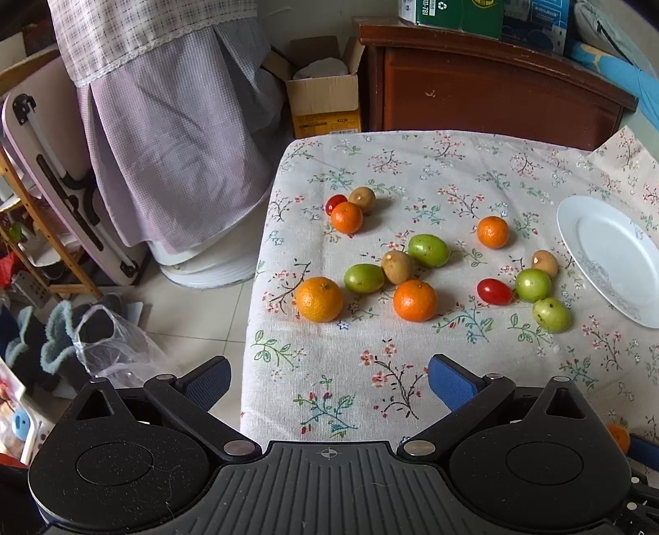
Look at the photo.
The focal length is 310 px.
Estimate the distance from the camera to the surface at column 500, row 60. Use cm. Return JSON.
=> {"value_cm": 27.6}
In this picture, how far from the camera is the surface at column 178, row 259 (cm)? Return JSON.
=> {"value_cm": 60.6}
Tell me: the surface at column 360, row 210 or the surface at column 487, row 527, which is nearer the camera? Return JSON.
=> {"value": "surface at column 487, row 527"}
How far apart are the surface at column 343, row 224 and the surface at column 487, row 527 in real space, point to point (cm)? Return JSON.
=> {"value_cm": 25.9}
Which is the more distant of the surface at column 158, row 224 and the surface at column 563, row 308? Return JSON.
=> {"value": "surface at column 158, row 224"}
